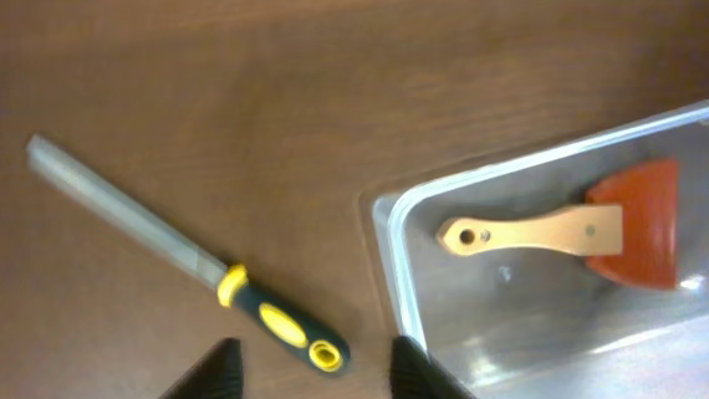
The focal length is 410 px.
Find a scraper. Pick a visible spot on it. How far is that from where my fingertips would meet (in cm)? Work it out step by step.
Where the fingertips would meet: pixel (316, 357), depth ~ 9.5 cm
Scraper: pixel (567, 230), depth ~ 27.9 cm
Forward = object depth - fingertip depth = 27.9 - 9.5 = 18.4 cm
Right of the fingertips ~ 17.3 cm
Down from the fingertips ~ -2.3 cm
Straight-line distance = sqrt(forward**2 + right**2 + down**2) = sqrt(18.4**2 + 17.3**2 + (-2.3)**2) = 25.4 cm
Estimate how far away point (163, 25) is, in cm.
26.6
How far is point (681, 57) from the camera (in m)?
0.293
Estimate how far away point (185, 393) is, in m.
0.067
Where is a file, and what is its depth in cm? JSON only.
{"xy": [154, 230], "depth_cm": 27.6}
